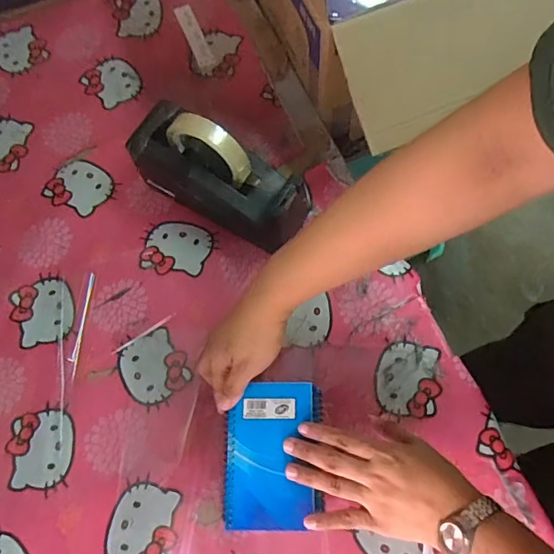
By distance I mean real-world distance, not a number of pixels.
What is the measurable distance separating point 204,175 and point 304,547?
0.400 metres

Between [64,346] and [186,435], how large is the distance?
0.175 metres

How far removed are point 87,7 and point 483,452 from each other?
2.574 feet

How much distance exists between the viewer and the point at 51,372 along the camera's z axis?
0.532 m

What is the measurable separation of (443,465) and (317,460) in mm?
113

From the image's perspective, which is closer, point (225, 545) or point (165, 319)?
point (225, 545)

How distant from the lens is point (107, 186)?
60.6 centimetres

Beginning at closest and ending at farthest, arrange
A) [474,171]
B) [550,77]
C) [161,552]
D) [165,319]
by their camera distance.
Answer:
[550,77] → [474,171] → [161,552] → [165,319]

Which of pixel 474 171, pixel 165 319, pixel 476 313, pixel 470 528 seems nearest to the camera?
pixel 474 171

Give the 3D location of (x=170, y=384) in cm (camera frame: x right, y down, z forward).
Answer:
(-11.9, 12.1, 52.8)

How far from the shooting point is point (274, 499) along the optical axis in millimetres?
437

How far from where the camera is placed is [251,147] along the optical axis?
61.6 centimetres

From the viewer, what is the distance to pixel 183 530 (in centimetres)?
47.7

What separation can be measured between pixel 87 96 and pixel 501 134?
0.549 metres

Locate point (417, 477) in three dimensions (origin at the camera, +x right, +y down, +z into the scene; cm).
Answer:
(12.2, 17.5, 41.1)

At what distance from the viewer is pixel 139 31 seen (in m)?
0.683

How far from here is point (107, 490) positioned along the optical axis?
19.45 inches

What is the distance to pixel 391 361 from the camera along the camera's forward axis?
0.531 meters

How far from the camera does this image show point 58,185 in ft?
1.980

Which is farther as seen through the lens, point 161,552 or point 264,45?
point 264,45

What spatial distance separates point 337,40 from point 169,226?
28.5 centimetres

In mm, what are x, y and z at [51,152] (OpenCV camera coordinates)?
(-298, -164, 623)

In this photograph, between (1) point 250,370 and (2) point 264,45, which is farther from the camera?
(2) point 264,45
